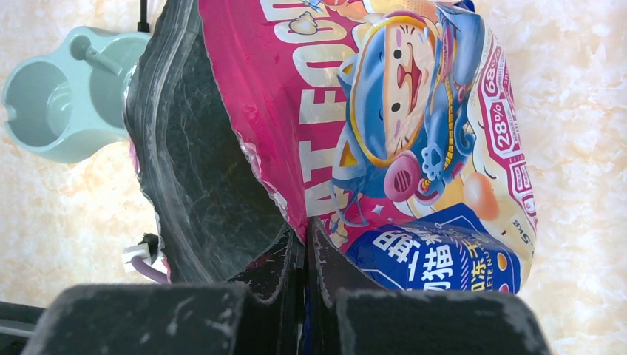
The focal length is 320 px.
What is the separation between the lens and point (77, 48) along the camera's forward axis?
0.436m

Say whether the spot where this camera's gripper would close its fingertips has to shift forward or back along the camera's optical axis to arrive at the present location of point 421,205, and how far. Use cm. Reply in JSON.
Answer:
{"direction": "forward", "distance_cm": 4.2}

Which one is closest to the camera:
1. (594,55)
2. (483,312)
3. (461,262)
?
(483,312)

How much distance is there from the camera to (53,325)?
0.031 meters

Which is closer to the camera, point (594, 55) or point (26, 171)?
point (594, 55)

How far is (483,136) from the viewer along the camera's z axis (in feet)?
0.720

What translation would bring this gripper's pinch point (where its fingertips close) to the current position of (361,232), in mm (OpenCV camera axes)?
(29, 8, 21)

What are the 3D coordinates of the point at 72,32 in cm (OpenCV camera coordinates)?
(-33.2, -20.1, 43.3)

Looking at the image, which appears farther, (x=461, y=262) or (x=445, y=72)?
(x=445, y=72)

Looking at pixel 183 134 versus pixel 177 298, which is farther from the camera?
pixel 183 134

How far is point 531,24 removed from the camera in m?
0.366

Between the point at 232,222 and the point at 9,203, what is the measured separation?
596 mm

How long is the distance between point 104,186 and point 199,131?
433 millimetres

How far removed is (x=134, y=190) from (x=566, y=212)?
566 millimetres

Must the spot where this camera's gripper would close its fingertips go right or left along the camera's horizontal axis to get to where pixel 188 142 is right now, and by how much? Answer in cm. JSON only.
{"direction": "left", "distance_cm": 5.4}

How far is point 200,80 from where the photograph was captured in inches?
5.60

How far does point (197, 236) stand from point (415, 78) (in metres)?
0.140

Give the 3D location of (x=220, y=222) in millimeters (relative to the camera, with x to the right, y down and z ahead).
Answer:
(-44, 20, 152)

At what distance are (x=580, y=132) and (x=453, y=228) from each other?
283 mm

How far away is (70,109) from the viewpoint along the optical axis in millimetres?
494

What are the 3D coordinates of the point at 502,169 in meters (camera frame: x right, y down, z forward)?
(0.133, -0.007, 0.224)

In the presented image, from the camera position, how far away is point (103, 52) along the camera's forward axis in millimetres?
427

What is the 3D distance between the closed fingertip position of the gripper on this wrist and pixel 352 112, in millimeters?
58

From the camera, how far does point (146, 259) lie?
10.12 inches

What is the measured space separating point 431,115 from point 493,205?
0.081 meters

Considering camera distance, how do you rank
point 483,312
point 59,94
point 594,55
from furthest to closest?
1. point 59,94
2. point 594,55
3. point 483,312

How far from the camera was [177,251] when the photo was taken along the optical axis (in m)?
0.156
